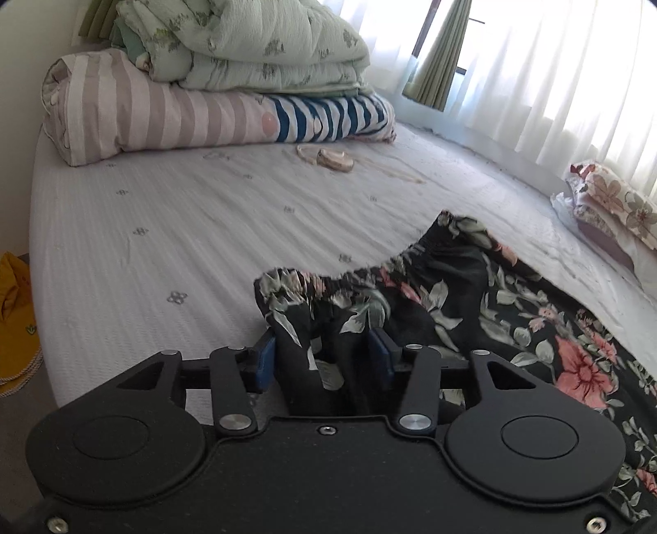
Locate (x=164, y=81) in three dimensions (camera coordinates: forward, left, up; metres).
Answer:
(0.318, 0.222, 0.241)

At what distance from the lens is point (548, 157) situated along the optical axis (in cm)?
119.8

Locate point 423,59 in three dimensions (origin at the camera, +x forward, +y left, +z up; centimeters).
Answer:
(127.3, -49.1, 102.6)

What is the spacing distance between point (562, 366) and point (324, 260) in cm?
25.0

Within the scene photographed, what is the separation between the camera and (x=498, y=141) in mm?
1345

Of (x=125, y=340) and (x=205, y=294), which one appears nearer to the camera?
(x=125, y=340)

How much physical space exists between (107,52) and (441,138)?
1.562 metres

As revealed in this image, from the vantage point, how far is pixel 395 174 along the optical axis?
0.558 meters

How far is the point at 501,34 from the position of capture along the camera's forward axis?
1.085m

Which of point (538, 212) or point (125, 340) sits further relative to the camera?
point (538, 212)

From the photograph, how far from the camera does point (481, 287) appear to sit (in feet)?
0.829

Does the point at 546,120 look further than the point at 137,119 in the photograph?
Yes

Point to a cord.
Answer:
(335, 158)

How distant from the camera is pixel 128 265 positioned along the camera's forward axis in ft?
0.615

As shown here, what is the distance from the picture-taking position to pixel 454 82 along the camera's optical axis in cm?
136.1

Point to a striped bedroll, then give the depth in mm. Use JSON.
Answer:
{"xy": [197, 107], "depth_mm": 356}

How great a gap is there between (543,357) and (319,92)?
22.89 inches

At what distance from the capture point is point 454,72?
4.272 feet

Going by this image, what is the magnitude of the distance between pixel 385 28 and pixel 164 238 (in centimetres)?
140.6
